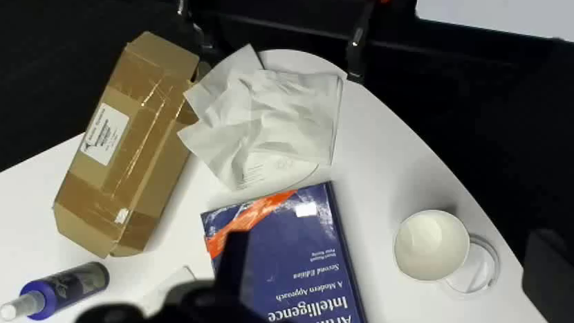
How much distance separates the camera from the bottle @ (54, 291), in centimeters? 65.1 centimeters
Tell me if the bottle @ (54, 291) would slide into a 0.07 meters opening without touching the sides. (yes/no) Yes
